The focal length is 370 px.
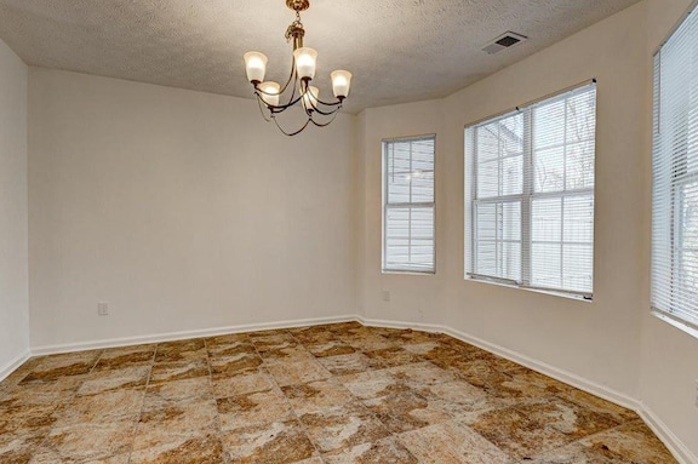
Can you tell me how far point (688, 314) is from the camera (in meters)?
2.01

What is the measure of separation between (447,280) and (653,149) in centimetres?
236

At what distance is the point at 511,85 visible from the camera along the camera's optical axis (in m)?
3.53

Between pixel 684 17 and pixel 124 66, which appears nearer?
pixel 684 17

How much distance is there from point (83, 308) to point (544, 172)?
4.58 meters

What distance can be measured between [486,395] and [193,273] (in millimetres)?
3185

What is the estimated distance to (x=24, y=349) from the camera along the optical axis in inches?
135

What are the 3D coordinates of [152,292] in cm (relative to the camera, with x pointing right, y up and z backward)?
(-211, -65, -398)

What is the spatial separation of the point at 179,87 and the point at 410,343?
146 inches

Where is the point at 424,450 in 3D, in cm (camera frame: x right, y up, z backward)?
(42, -120, -204)

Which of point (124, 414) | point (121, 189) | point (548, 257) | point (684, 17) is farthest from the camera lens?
point (121, 189)

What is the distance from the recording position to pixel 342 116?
4.91 m

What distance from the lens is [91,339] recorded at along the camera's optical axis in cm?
375

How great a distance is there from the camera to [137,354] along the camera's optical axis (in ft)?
11.8

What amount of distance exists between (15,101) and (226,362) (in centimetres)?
299

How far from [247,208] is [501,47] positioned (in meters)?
3.07

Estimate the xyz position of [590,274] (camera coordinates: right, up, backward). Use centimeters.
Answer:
(187, -33, -288)

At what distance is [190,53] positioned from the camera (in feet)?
10.7

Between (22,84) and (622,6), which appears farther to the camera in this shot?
(22,84)

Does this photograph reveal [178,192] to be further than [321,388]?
Yes

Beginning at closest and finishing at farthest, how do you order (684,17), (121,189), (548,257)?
(684,17) → (548,257) → (121,189)

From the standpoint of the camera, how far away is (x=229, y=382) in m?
2.96

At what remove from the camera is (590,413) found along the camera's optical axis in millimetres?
2461
